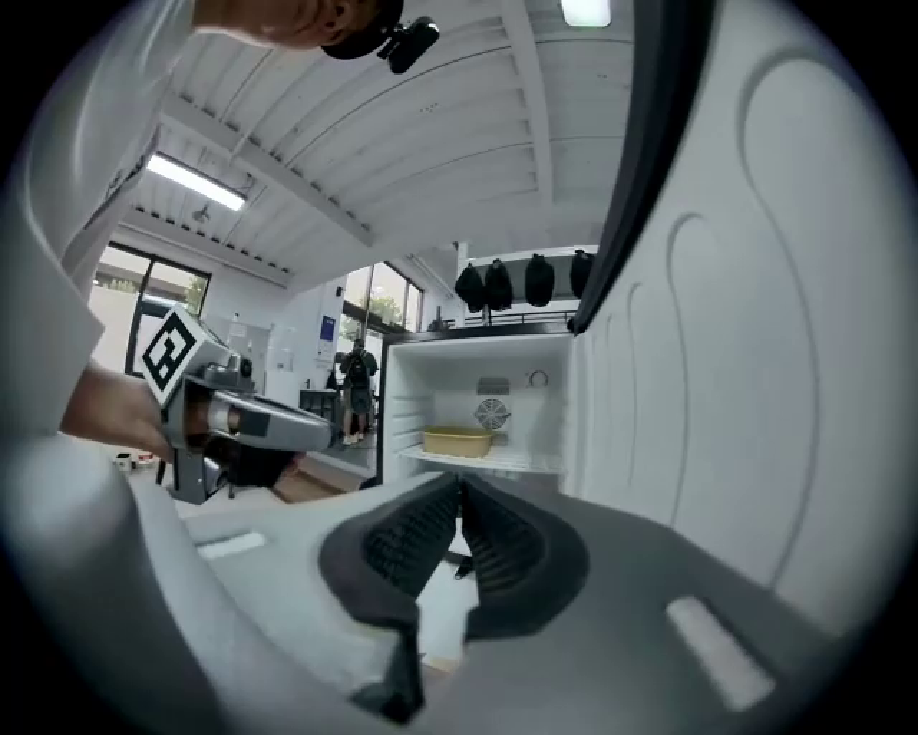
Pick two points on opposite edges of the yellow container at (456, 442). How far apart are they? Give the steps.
Real span ≈ 15.4 cm
Opposite edges: (424, 439), (491, 445)
Apparent span = √((491 − 424)² + (445 − 439)²) = 67 px
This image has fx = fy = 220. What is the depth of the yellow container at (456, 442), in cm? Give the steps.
Depth = focal length × real span / apparent span = 220 × 15.4 / 67 = 50.6 cm
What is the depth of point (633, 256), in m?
0.11
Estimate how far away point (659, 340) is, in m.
0.10
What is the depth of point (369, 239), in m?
2.30
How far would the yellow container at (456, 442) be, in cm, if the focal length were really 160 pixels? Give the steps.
Depth = focal length × real span / apparent span = 160 × 15.4 / 67 = 36.8 cm
